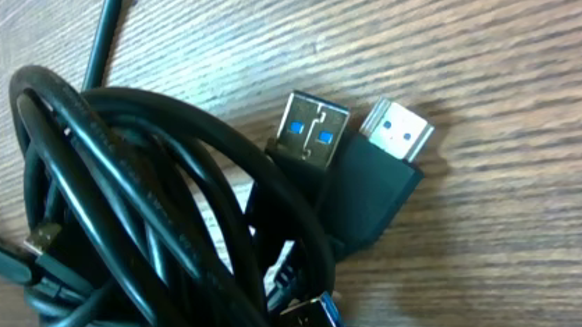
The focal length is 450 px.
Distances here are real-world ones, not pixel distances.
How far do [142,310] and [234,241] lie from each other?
0.02 m

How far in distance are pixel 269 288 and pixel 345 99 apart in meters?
0.05

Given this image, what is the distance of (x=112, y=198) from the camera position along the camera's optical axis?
0.08 meters

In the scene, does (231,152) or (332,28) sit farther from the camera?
(332,28)

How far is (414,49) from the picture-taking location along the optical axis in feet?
0.36

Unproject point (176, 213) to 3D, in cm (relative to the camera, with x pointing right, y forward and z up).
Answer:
(-2.1, 8.0, -0.9)

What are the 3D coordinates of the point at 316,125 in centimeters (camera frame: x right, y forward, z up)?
(0.6, 10.6, 0.9)

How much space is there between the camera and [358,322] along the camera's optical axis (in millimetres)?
114

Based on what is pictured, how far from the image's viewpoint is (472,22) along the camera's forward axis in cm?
10.3

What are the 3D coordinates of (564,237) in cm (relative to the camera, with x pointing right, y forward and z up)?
(5.5, 9.3, -1.5)

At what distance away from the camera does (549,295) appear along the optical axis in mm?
94

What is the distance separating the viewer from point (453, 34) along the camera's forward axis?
10.5 centimetres

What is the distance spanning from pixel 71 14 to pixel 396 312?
0.530 feet

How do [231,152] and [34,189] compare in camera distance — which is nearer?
[231,152]

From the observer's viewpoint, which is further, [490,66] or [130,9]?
[130,9]

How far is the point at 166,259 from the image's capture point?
8.2cm

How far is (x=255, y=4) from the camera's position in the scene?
0.13m

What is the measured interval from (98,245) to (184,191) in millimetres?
21

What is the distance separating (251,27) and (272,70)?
0.01 metres

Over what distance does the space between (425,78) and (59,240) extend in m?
0.10

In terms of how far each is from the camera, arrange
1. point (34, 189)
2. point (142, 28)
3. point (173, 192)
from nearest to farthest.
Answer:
point (173, 192)
point (34, 189)
point (142, 28)

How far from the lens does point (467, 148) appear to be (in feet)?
0.34

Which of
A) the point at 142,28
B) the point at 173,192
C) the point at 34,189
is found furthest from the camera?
the point at 142,28
